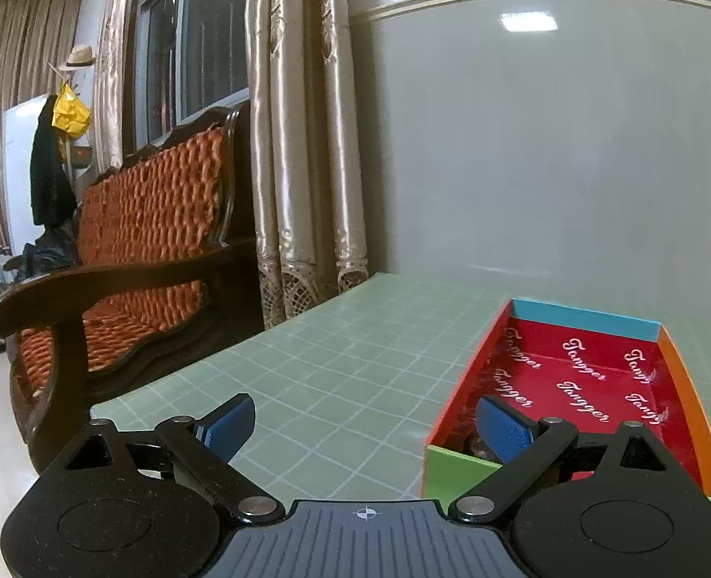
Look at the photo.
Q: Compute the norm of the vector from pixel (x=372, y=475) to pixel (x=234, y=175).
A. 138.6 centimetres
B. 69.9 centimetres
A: B
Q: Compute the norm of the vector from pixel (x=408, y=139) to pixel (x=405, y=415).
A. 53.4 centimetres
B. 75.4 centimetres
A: A
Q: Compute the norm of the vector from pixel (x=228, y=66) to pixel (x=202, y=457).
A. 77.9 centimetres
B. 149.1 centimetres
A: B
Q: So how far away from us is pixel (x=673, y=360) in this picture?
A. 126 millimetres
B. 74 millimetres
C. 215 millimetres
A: C
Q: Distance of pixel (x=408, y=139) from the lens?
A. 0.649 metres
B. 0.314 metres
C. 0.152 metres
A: A
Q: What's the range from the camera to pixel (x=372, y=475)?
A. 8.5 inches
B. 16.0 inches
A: A
